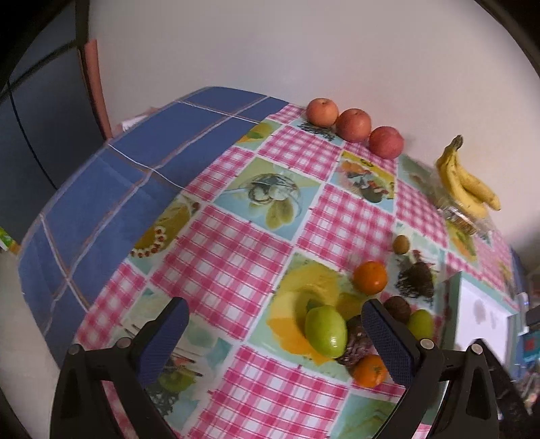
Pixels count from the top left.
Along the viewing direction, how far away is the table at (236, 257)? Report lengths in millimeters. Seen from the camera, the table at (236, 257) lies at a depth of 225 millimeters.
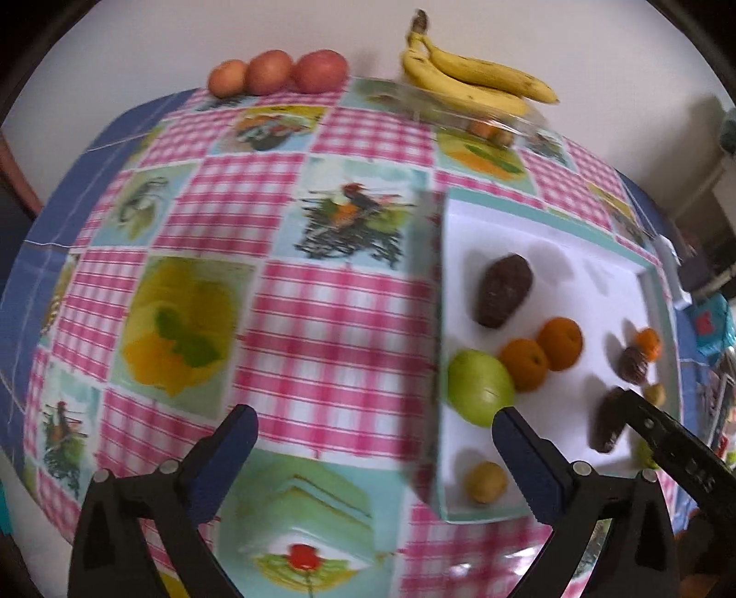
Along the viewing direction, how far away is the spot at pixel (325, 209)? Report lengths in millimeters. Seen from the camera, the spot at pixel (325, 209) lies at a depth of 215 millimeters.
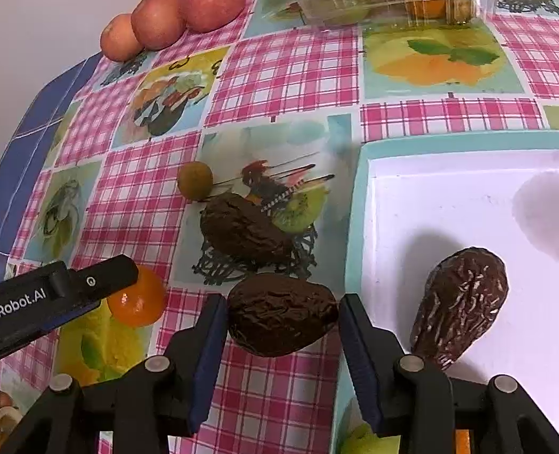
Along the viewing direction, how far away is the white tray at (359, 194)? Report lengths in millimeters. Seen from the camera, the white tray at (359, 194) lies at a depth of 151 millimeters.
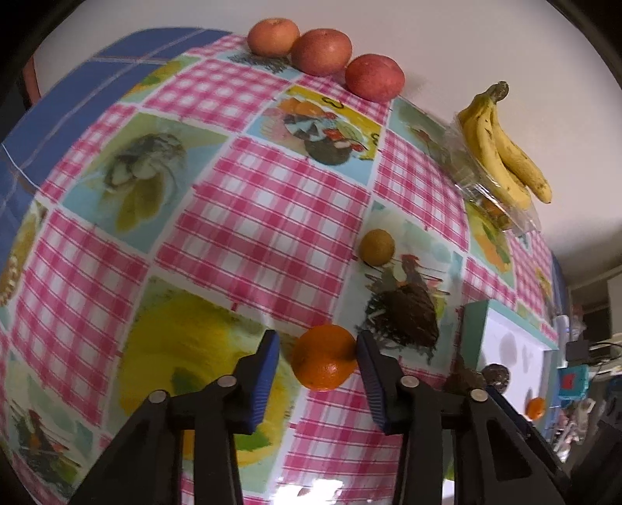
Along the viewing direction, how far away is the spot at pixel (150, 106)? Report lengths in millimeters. Seen from the camera, the spot at pixel (150, 106) lies at a depth of 147 millimeters.
